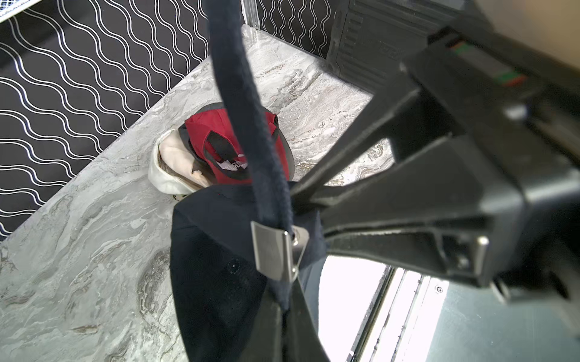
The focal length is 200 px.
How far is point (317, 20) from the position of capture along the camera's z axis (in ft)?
1.996

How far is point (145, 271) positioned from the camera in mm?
408

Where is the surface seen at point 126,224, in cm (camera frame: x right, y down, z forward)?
(-35.0, 11.1, 44.6)

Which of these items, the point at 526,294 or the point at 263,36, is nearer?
the point at 526,294

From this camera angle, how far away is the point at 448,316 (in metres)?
0.364

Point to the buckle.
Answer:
(271,251)

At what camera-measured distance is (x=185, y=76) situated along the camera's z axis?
2.036 ft

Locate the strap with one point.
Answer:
(247, 109)

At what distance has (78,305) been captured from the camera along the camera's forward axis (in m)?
0.388

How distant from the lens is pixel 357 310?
37.4 centimetres

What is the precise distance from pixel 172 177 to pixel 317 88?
43.6 cm

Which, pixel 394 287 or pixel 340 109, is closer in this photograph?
pixel 394 287

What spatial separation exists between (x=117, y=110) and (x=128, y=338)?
0.476m

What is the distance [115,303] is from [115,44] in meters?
0.514

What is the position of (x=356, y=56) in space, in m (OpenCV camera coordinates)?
(0.177, -0.269, 0.508)

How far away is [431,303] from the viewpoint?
0.372 m

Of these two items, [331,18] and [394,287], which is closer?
[394,287]

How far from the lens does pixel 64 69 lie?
404 mm
